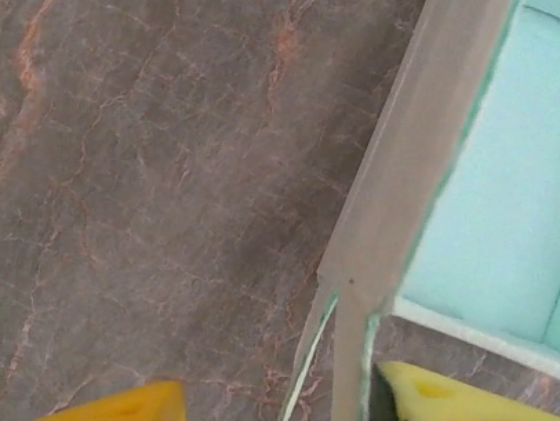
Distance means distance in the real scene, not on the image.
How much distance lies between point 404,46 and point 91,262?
0.165 metres

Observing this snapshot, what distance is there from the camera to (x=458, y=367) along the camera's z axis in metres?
0.233

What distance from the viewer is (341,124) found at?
236 millimetres

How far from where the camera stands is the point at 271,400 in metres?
0.229

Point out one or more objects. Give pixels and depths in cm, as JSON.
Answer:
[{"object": "paper box", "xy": [524, 175], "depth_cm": 23.7}]

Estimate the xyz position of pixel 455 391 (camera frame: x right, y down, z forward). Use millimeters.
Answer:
(26, 26, 80)

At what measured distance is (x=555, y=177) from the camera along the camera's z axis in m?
0.237

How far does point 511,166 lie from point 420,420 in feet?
0.623

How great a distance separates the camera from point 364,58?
238 millimetres

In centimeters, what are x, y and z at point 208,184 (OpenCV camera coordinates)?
(-3.0, -1.1, 23.2)

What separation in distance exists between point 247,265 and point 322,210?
0.129 feet

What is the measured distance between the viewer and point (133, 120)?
0.759ft

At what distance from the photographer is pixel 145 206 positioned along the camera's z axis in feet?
0.754

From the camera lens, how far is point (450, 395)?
7.9 cm
